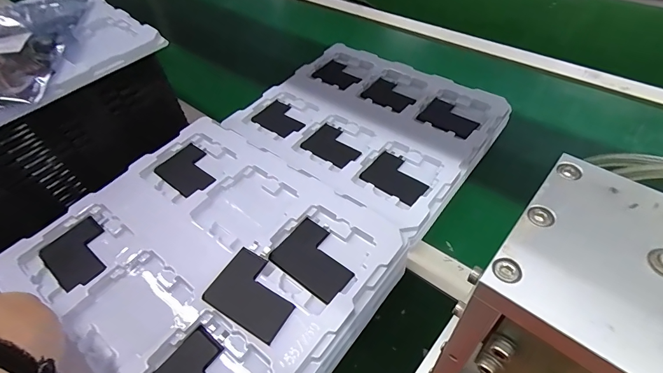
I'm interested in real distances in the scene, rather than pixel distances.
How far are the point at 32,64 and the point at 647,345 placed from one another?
517 mm

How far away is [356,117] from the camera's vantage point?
1.741 feet

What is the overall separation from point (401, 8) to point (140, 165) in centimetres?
65.9

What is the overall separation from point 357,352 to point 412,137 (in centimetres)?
27.8

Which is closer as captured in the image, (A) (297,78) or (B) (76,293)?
(B) (76,293)

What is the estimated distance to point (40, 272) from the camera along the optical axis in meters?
0.364

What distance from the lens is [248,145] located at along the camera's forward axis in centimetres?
45.4

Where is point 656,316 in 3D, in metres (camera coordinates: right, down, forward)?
(0.104, 0.041, 0.117)

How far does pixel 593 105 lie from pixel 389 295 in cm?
44.5

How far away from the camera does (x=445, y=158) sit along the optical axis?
1.518 feet

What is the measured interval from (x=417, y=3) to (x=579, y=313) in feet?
2.741

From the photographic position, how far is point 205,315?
1.039 ft

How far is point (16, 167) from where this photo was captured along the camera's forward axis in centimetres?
39.3

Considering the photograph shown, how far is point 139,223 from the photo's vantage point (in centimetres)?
38.5

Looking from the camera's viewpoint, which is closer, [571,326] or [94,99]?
[571,326]

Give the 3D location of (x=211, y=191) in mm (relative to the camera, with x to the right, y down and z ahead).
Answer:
(-133, 5, 410)

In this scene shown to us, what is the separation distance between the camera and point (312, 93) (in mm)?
578

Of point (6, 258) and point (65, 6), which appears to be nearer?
point (6, 258)

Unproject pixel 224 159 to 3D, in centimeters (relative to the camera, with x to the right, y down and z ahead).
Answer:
(-12.9, -3.3, 44.4)

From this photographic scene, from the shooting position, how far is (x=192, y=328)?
1.029ft

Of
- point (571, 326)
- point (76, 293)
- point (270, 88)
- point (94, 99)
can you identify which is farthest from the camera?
point (270, 88)

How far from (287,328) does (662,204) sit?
0.252 m

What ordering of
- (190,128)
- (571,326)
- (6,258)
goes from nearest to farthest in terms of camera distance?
(571,326) < (6,258) < (190,128)
